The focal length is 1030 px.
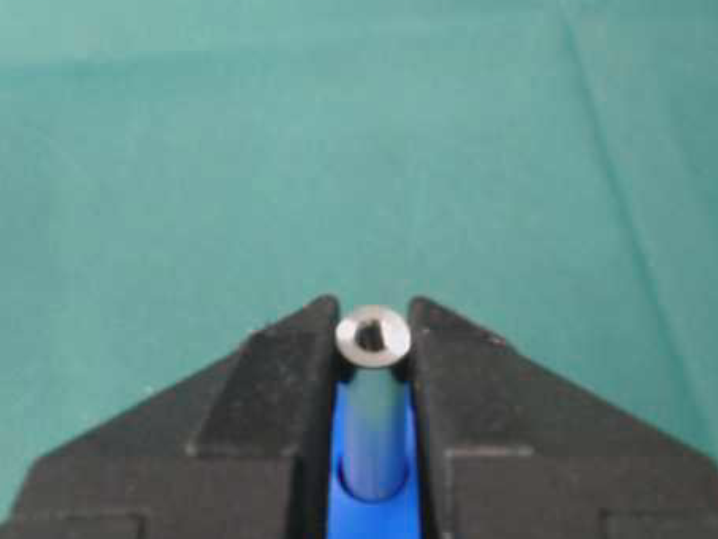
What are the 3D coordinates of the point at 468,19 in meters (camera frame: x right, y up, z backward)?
(0.034, 0.078, -0.323)

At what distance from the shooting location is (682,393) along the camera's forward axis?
251 millimetres

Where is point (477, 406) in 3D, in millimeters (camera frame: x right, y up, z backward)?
(13, -14, -108)

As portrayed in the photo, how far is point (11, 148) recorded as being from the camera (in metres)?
0.30

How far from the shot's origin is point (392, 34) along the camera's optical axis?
320 millimetres

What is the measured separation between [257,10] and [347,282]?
10.6 centimetres

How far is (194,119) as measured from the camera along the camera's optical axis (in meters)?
0.30

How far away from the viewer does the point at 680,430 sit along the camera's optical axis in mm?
246

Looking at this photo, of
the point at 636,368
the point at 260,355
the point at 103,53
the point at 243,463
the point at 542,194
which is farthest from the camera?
the point at 103,53

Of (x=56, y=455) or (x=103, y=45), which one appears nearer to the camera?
(x=56, y=455)

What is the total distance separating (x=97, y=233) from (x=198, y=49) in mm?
72

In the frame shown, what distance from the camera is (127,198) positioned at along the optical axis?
287 millimetres

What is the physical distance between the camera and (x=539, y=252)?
0.902ft

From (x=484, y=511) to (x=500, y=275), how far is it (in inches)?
7.33

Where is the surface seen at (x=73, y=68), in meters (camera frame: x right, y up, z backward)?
(-0.086, 0.061, -0.314)

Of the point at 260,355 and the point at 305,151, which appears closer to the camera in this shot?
the point at 260,355

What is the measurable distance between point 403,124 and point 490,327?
0.234ft

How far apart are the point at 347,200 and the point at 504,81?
64 millimetres

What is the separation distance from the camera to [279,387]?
0.371ft

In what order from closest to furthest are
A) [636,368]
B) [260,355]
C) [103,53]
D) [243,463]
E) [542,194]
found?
[243,463] → [260,355] → [636,368] → [542,194] → [103,53]

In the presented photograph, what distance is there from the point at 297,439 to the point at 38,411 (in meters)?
0.17

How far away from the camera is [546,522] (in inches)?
3.32
